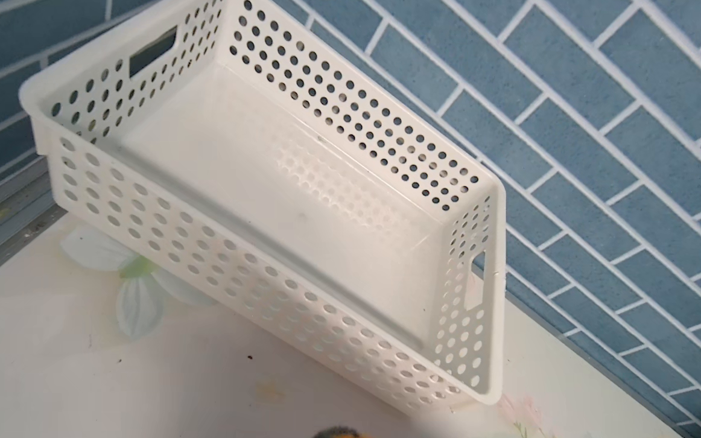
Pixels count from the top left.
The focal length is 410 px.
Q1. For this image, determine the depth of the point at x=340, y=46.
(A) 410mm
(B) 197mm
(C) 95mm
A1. A

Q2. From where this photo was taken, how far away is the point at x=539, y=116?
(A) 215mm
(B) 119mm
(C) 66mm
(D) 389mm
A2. D

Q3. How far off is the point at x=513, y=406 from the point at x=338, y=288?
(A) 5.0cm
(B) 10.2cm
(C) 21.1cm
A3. C

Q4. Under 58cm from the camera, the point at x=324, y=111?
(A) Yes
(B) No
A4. A

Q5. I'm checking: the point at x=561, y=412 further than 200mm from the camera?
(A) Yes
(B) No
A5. A

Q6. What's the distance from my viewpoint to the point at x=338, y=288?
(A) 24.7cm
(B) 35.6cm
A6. B

